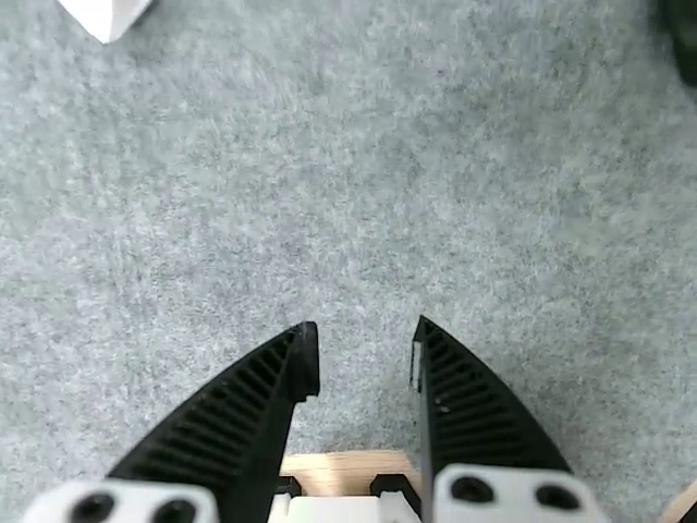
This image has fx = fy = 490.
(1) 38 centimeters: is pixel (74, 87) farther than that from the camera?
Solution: No
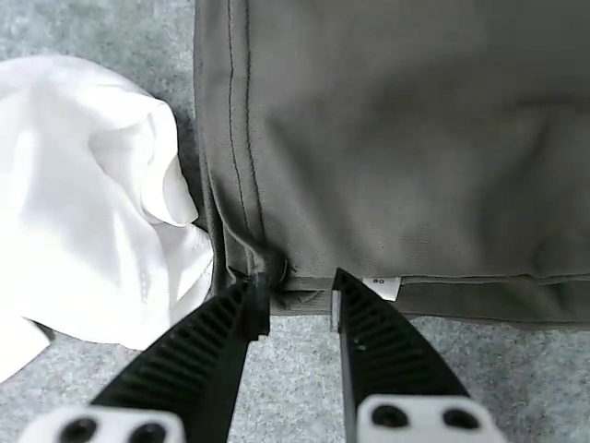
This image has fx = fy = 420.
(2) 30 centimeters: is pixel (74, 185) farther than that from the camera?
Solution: No
